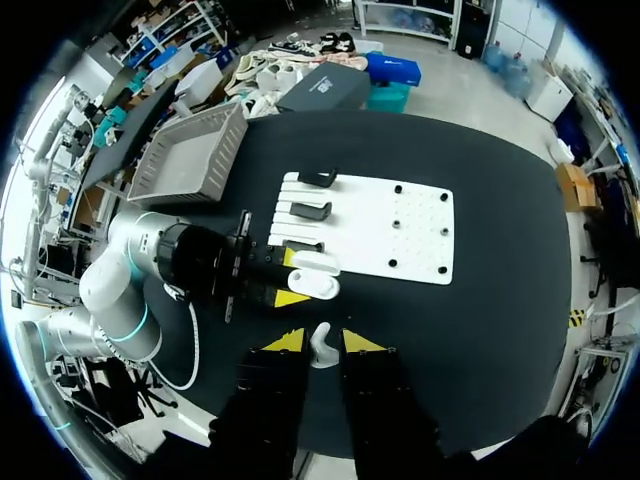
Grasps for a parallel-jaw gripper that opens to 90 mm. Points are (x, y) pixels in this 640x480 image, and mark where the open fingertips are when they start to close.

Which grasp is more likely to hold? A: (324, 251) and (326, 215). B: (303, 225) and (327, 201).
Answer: B

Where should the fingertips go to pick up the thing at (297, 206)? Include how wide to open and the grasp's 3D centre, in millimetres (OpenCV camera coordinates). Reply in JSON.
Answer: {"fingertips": [[311, 227], [315, 203]], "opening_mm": 41, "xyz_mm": [-18, -58, 330]}

